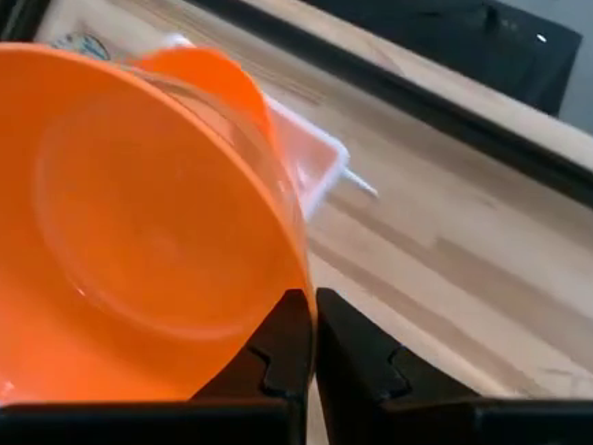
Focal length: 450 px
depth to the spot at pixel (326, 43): 39.5 cm
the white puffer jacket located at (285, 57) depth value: Not in frame
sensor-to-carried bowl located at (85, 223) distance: 14.4 cm
